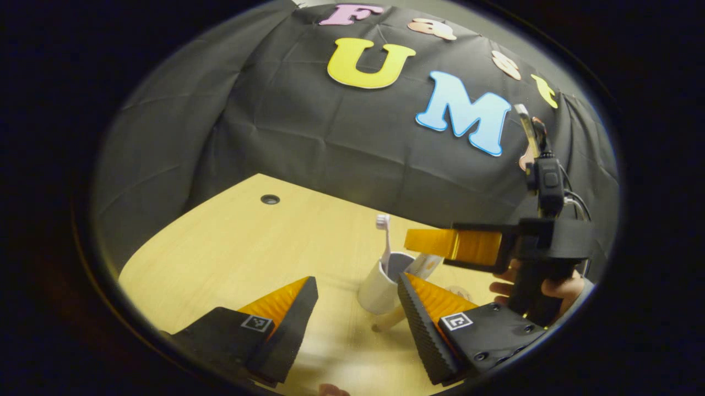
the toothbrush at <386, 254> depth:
24.5 cm
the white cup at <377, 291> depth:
24.1 cm
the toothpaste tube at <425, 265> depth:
19.2 cm
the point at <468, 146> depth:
56.2 cm
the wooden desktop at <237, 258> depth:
28.1 cm
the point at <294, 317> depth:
8.6 cm
